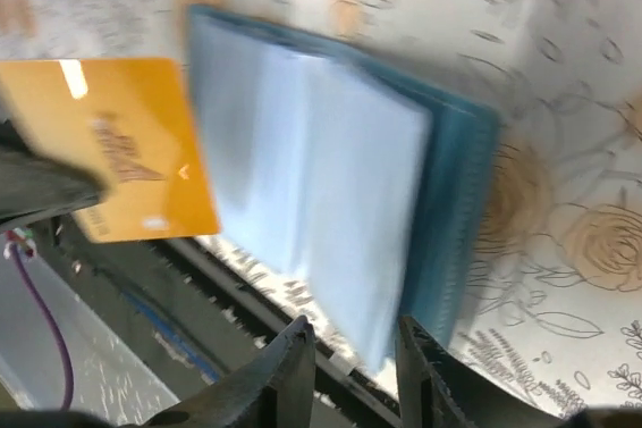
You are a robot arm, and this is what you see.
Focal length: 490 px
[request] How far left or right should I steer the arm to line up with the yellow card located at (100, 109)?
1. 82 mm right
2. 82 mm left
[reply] 2. 82 mm left
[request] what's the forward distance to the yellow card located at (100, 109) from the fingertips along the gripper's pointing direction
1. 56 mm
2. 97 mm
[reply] 1. 56 mm
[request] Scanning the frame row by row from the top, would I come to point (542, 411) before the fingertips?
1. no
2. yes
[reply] 1. no
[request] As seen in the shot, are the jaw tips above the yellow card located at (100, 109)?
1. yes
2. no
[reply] 2. no
